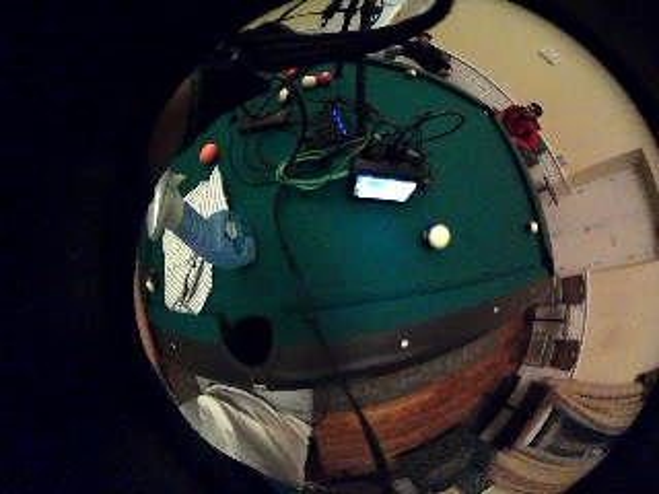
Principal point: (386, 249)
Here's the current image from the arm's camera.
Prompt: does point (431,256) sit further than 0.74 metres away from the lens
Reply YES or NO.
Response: NO

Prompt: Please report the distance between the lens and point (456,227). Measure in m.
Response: 0.369 metres

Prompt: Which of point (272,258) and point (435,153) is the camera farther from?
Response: point (435,153)

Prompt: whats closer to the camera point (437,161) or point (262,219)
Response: point (262,219)

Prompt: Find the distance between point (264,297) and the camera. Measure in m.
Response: 0.245 metres

